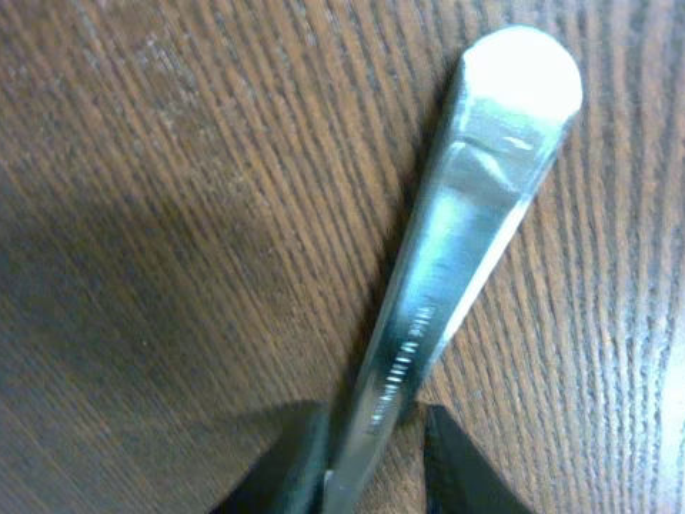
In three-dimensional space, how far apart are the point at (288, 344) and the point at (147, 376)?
Around 0.029 meters
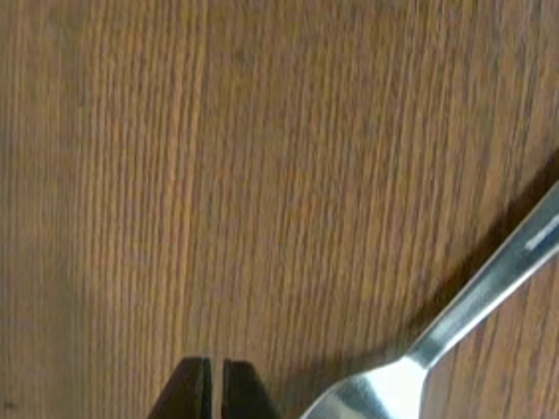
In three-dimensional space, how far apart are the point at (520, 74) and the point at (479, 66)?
Around 0.010 meters
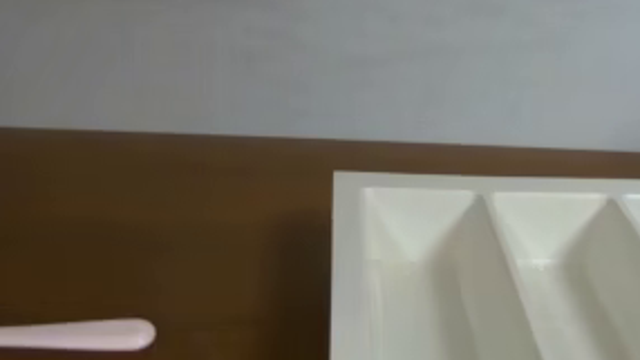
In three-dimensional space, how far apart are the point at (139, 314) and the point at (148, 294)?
Around 0.020 meters
